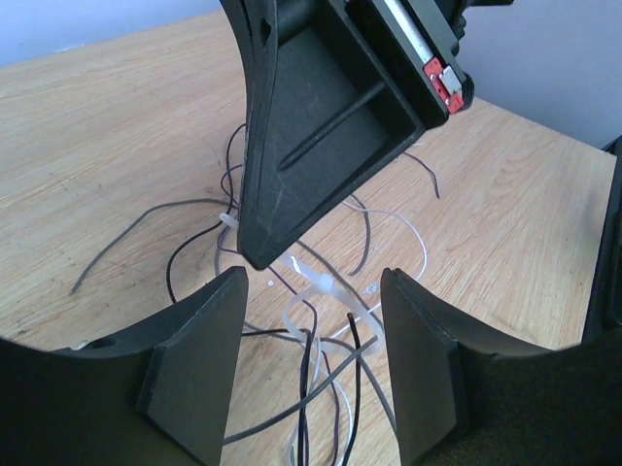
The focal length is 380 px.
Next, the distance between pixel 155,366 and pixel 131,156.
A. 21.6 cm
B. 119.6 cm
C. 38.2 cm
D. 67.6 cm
C. 38.2 cm
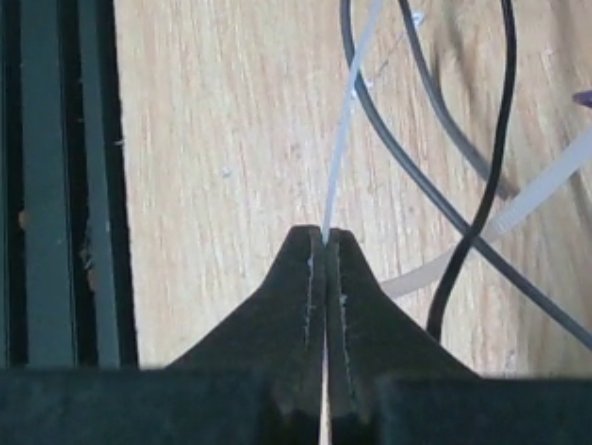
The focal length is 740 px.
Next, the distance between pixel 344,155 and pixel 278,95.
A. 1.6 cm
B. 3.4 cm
B. 3.4 cm
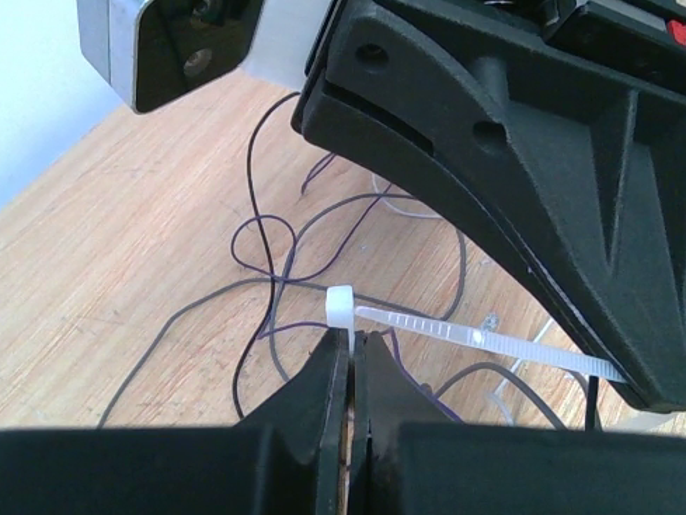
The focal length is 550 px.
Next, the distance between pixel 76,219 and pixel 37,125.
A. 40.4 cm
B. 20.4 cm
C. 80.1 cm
B. 20.4 cm
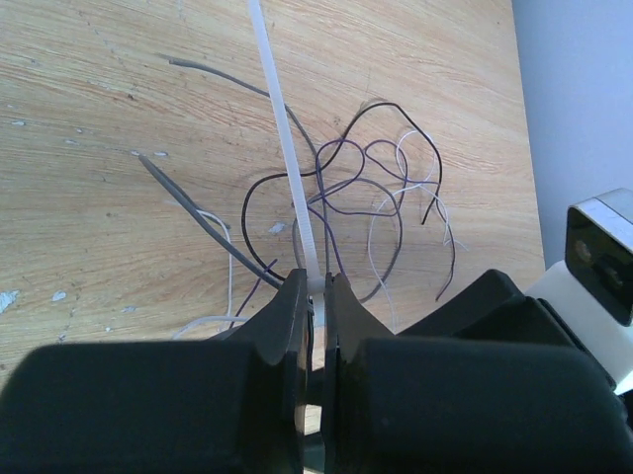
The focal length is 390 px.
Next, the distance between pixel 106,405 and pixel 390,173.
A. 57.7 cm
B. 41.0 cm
B. 41.0 cm
